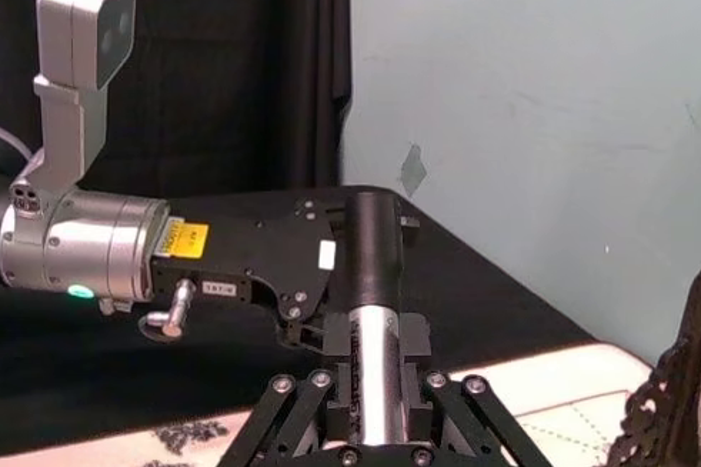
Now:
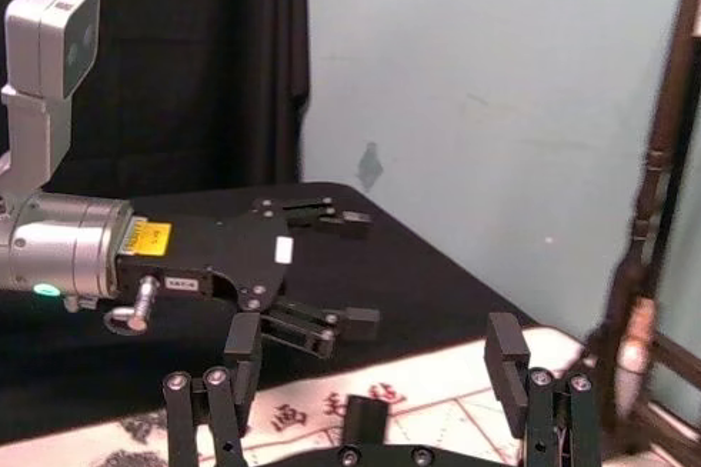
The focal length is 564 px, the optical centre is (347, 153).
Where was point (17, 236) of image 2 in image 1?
[51, 234]
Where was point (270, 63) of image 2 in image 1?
[311, 64]
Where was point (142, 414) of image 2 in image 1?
[177, 424]
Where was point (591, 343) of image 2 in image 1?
[665, 365]
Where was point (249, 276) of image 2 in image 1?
[289, 282]
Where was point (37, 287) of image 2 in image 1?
[71, 288]
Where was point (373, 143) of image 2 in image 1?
[416, 145]
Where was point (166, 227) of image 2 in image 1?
[203, 228]
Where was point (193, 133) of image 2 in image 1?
[233, 135]
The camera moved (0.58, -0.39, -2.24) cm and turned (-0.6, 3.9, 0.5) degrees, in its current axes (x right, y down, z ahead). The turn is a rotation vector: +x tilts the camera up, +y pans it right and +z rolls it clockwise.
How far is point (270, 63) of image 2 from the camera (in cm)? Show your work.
Match in image 1: (311, 64)
Lens distortion: small
With the camera's turn undone = (311, 64) rotated by (0.6, -3.9, -0.5) degrees = (271, 58)
Disparity in y = 58 - 63 = -5 px, too small to triangulate
Depth ≈ 93.0 cm
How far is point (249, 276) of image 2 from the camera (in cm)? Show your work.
Match in image 1: (289, 282)
Lens distortion: small
With the camera's turn undone = (289, 282) rotated by (0.6, -3.9, -0.5) degrees = (251, 278)
Disparity in x = 251 - 249 = 2 px, too small to triangulate
Depth ≈ 31.0 cm
